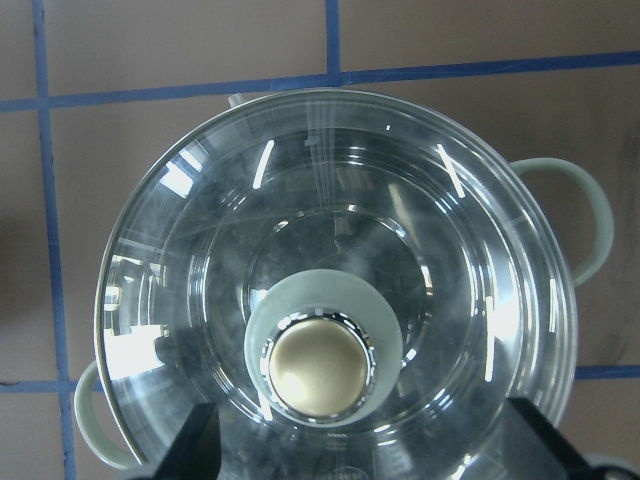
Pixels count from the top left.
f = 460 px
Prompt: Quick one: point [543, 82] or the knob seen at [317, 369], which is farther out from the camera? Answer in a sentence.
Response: That's point [543, 82].

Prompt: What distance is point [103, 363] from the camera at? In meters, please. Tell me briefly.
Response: Maybe 0.239 metres.

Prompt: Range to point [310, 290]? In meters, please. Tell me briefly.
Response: 0.187 metres, roughly.

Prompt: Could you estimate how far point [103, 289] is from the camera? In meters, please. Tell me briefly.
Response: About 0.239 metres from the camera.

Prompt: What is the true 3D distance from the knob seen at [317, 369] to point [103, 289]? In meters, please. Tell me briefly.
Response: Somewhere around 0.134 metres.

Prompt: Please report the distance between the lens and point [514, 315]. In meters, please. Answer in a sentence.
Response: It's 0.240 metres away.

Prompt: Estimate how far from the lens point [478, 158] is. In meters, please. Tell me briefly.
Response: 0.225 metres or so.

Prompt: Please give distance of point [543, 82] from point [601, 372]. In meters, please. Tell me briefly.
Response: Just about 0.228 metres.

